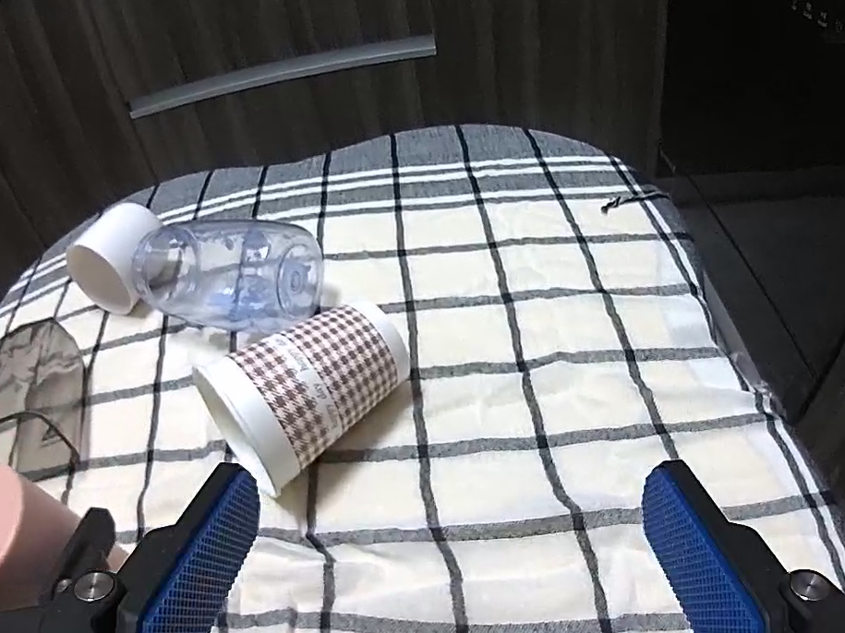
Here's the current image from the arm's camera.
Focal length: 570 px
In photo terms, if a rope tied to the patterned paper cup is pulled rightwards, does the patterned paper cup move toward the centre or away from the centre?
A: toward the centre B: away from the centre

A

Sorting the image centre and the patterned paper cup by x ascending, which comes first, the object or the centre?
A: the centre B: the object

B

